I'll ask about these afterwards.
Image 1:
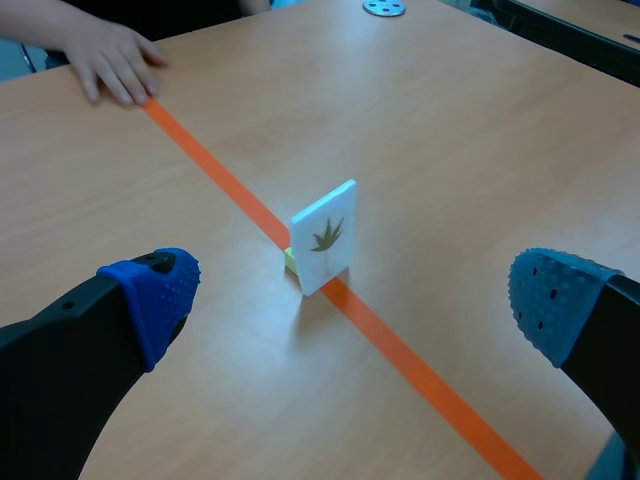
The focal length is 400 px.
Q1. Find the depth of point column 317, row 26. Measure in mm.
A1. 593 mm

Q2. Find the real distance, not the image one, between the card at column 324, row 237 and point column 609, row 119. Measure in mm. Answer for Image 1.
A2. 445 mm

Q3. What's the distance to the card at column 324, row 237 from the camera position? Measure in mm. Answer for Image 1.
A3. 284 mm

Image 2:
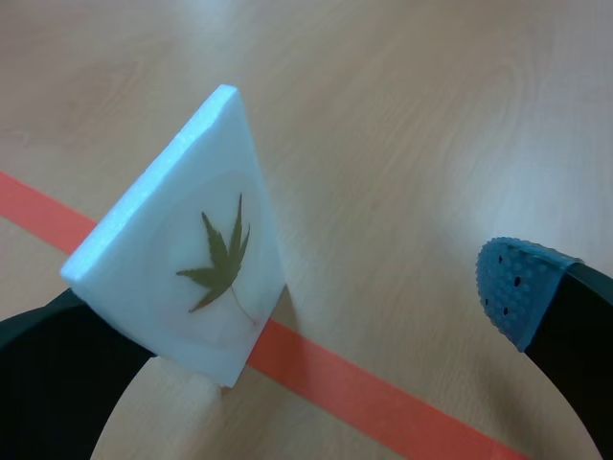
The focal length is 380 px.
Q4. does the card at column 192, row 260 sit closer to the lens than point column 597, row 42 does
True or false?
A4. true

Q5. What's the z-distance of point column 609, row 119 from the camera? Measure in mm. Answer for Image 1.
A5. 492 mm

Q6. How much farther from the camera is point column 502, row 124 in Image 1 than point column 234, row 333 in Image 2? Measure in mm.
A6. 349 mm

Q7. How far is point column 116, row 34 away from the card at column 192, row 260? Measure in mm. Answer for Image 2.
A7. 263 mm

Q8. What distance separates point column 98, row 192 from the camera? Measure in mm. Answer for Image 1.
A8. 369 mm

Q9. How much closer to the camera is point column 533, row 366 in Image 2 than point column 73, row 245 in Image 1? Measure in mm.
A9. 193 mm

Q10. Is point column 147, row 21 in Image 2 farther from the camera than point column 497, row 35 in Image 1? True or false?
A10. false

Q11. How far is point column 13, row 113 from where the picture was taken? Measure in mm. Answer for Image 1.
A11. 431 mm

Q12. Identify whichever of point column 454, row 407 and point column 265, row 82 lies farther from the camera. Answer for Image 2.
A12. point column 265, row 82

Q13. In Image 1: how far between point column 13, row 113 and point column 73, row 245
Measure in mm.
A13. 220 mm

